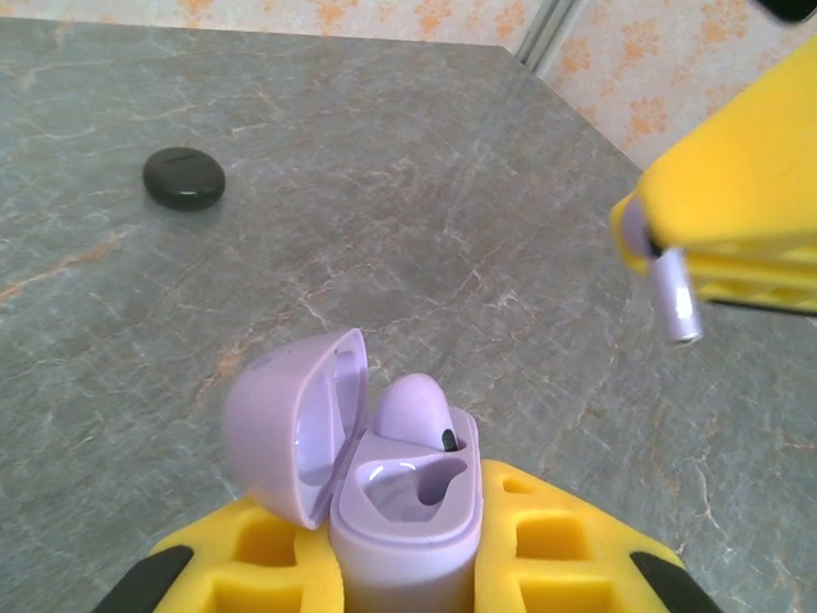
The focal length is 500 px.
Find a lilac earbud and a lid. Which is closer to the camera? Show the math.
Lilac earbud: at (412, 411), depth ≈ 8.2 cm
Lid: at (294, 414), depth ≈ 6.0 cm
Compare the depths: 6.0 < 8.2
Answer: lid
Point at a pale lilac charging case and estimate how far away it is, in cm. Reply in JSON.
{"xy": [401, 503], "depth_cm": 7.1}
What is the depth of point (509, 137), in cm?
54.8
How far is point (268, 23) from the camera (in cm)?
50.4
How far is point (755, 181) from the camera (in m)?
0.083
